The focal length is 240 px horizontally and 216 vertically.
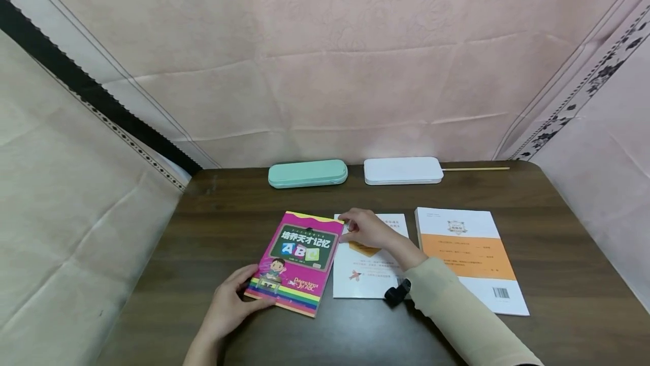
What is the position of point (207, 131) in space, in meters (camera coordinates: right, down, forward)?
(-0.293, -0.141, 0.592)

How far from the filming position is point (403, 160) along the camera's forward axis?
67.6 cm

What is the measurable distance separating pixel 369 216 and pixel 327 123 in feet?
0.865

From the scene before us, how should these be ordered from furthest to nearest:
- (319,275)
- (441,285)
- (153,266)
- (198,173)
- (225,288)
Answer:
(198,173)
(153,266)
(319,275)
(225,288)
(441,285)

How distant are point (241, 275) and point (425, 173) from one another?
0.518 metres

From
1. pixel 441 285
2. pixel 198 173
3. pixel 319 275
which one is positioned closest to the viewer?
pixel 441 285

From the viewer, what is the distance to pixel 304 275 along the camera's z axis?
19.78 inches

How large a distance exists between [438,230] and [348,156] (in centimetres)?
31.1

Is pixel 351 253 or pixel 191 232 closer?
pixel 351 253

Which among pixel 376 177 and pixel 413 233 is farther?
pixel 376 177

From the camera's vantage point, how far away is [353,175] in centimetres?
69.7

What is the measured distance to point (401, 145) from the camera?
25.15 inches

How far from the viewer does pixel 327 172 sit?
2.105ft

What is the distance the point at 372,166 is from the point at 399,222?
0.194m

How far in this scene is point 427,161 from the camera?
0.665 meters

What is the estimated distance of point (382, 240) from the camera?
461 millimetres

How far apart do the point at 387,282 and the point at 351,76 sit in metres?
0.457

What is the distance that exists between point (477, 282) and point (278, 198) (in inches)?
19.47

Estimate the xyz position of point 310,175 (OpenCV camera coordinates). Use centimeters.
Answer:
(-4.3, -2.2, 64.1)

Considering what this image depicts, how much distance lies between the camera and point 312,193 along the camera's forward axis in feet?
2.174

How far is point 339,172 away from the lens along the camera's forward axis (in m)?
0.645

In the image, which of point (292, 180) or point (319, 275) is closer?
point (319, 275)

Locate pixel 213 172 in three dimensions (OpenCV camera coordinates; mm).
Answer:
(-359, -39, 761)
